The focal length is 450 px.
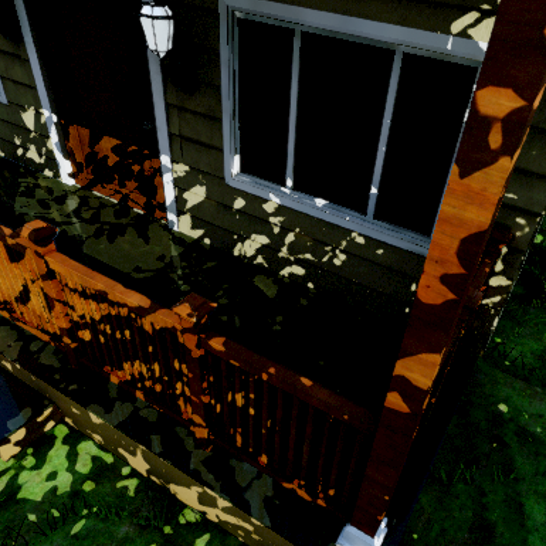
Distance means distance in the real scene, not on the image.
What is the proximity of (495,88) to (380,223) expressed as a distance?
247cm

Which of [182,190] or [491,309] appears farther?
[182,190]

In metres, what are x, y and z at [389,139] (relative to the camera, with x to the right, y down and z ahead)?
(0.82, -0.91, 3.13)

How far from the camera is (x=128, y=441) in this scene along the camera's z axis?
286 cm

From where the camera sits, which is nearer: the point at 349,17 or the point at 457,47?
the point at 457,47

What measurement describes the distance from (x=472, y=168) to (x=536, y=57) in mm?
256

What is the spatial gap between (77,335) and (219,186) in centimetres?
184

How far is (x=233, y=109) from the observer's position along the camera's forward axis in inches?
147

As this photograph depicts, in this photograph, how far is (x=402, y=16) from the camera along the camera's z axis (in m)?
2.70

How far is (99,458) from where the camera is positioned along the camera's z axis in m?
3.10

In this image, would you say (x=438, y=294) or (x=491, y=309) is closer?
(x=438, y=294)

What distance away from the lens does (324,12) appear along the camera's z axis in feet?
9.71

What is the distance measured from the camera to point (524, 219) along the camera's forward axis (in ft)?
9.06

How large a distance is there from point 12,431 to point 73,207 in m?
2.70

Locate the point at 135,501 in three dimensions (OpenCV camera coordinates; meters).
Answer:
(-0.84, 1.43, 2.86)

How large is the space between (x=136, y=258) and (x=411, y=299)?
2.52 m

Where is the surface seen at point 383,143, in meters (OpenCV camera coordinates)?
(0.78, -0.88, 3.14)

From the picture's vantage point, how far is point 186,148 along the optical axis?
13.9ft

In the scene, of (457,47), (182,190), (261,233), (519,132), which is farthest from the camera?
(182,190)

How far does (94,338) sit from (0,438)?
2.98 ft

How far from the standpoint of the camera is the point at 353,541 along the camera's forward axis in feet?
7.10

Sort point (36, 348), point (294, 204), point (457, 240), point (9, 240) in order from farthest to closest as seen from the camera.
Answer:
1. point (294, 204)
2. point (36, 348)
3. point (9, 240)
4. point (457, 240)

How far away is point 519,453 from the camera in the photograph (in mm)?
3091
